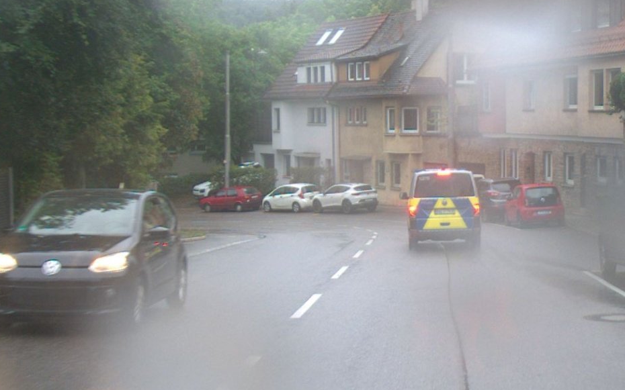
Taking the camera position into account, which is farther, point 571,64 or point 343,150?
point 343,150

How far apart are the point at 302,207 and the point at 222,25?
21.0 meters

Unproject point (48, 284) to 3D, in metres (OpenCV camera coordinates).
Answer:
(-2.77, 0.90, 11.76)

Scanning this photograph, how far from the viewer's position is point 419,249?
26796 millimetres

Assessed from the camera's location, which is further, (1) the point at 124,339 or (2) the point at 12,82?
(2) the point at 12,82

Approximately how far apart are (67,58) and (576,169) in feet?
87.6

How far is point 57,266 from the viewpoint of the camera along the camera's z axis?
39.0 feet

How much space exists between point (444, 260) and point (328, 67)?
4365cm

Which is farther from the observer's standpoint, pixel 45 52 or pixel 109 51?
pixel 109 51

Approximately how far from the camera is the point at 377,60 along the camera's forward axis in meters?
61.0

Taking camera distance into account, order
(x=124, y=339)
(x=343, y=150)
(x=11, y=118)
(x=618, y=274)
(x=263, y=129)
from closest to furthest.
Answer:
(x=124, y=339)
(x=618, y=274)
(x=11, y=118)
(x=343, y=150)
(x=263, y=129)

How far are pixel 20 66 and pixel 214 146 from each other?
57557 millimetres

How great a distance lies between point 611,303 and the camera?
14273 mm

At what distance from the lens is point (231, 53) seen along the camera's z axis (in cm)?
7700

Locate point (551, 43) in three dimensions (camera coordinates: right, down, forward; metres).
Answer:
(9.92, -6.03, 44.44)

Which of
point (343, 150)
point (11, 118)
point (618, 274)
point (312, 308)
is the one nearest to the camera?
point (312, 308)

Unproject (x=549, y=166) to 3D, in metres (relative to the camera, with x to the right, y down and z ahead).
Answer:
(10.18, -1.18, 45.96)

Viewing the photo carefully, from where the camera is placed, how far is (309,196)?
200ft

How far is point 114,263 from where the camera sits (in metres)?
12.0

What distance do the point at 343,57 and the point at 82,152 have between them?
127 feet

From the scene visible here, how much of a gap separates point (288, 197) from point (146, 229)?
49096mm

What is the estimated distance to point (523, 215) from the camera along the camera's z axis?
37.4m

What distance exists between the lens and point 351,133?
63801mm
